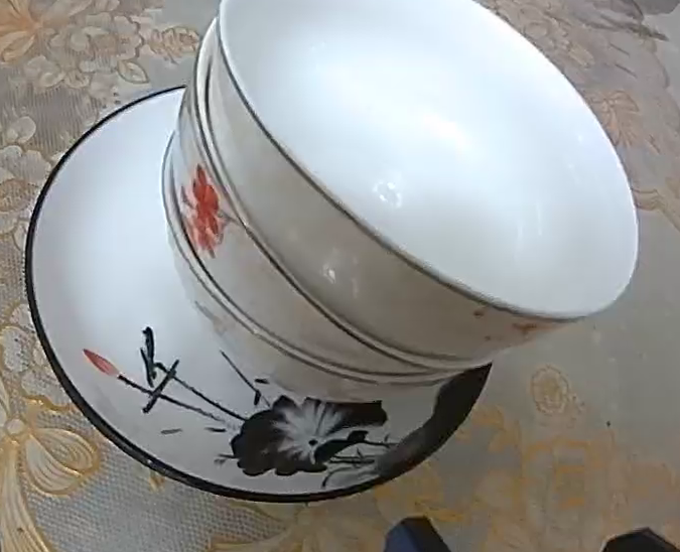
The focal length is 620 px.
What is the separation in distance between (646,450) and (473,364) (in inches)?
8.11

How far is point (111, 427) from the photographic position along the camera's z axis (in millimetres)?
173

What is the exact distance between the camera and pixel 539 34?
47.1 cm

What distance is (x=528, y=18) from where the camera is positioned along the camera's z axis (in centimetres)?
48.1

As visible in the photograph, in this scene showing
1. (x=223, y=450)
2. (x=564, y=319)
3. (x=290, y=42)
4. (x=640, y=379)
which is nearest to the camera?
(x=564, y=319)

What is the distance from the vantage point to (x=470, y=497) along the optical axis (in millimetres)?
253

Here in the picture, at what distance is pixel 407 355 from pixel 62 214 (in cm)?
14.1

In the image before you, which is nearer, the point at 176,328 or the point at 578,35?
the point at 176,328

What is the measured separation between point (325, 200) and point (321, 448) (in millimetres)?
123

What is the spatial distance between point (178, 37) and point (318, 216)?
279 millimetres

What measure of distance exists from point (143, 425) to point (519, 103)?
164 millimetres

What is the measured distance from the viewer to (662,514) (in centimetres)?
28.0

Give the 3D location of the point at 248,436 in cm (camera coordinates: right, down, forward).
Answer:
(-3.1, 5.6, 20.9)

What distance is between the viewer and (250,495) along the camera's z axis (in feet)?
0.580

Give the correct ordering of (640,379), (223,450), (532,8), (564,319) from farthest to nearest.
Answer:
(532,8) → (640,379) → (223,450) → (564,319)

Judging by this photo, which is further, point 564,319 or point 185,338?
point 185,338

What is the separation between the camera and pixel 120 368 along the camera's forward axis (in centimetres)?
20.4

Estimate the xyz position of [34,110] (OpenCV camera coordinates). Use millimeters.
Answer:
(-156, -93, 291)

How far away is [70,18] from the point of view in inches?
13.22

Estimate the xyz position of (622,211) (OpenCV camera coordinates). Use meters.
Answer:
(0.084, -0.021, 0.168)

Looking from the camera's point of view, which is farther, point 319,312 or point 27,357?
point 27,357

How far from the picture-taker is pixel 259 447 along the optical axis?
207 mm
